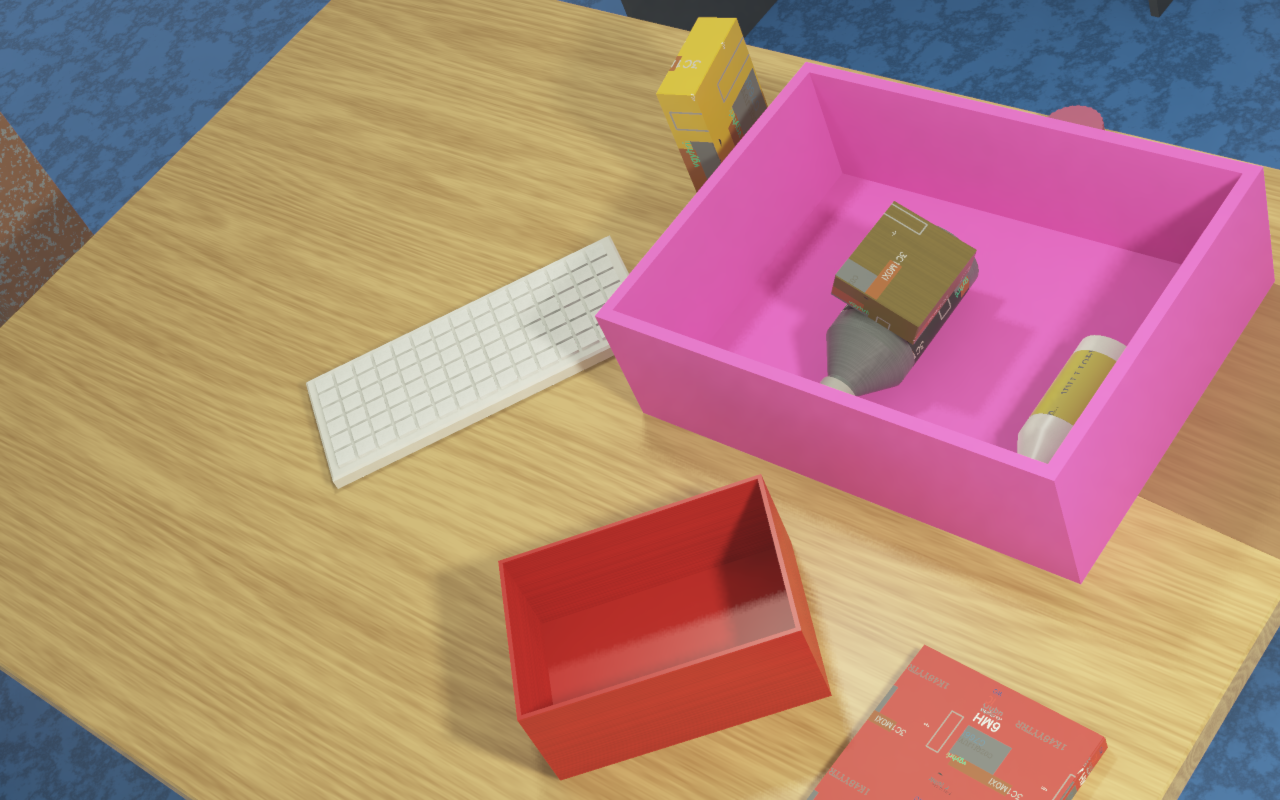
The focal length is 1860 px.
Depth-wise, of the bin located at (656,622) and the keyboard located at (466,364), the nearer is the bin.
The box located at (903,272) and the spot at pixel (313,64) differ in depth, and the closer of them is the box located at (903,272).
Of the two, the spot at pixel (417,550) and the spot at pixel (631,150), the one nearest the camera is the spot at pixel (417,550).
The distance between the camera and the spot at pixel (806,114) comes out to 155 centimetres.
